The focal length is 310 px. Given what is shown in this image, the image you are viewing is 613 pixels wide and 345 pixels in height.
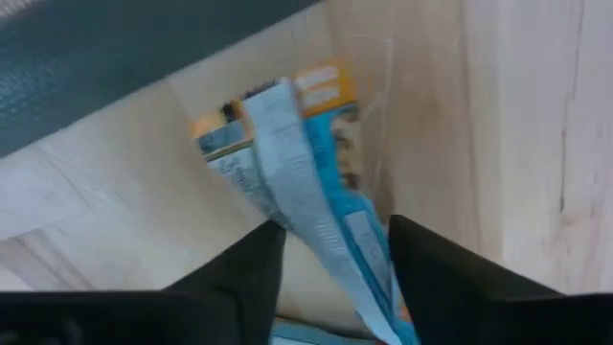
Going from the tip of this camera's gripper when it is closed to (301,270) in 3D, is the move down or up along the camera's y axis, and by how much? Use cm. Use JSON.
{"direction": "down", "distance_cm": 2.0}

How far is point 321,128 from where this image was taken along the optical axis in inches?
3.11

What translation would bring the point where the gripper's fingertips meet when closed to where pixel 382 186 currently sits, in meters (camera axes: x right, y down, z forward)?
(0.015, -0.014, 0.000)

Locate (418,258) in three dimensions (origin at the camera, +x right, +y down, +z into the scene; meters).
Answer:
(0.029, 0.022, 0.083)

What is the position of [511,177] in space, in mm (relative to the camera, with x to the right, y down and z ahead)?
(74, 1, 114)

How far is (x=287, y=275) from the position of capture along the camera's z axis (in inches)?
5.02

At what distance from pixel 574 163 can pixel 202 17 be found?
135mm

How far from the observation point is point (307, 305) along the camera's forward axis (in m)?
0.14

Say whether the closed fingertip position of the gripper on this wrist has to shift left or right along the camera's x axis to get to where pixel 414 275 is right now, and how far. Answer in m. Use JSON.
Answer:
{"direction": "right", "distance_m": 0.018}

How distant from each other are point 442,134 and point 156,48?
0.291 feet

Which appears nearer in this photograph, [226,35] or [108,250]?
[226,35]

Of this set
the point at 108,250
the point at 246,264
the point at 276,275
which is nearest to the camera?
the point at 246,264

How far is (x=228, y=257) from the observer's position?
7.4 cm

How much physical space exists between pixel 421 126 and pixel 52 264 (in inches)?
5.50

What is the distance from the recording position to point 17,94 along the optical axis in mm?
84

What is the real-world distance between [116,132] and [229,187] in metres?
0.04

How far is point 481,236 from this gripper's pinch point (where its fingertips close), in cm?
6.2

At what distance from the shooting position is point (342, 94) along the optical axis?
7.8 centimetres

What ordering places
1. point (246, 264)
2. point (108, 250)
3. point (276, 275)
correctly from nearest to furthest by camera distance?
point (246, 264), point (276, 275), point (108, 250)

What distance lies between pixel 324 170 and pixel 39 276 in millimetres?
116

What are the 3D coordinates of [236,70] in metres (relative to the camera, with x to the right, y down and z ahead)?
(-0.020, -0.029, 0.086)

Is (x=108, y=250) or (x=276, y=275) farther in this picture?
(x=108, y=250)

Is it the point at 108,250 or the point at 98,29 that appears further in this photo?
the point at 108,250

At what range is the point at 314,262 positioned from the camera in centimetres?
12.5

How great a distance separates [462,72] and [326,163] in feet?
0.17

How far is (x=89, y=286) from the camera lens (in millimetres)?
120

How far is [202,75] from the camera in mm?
86
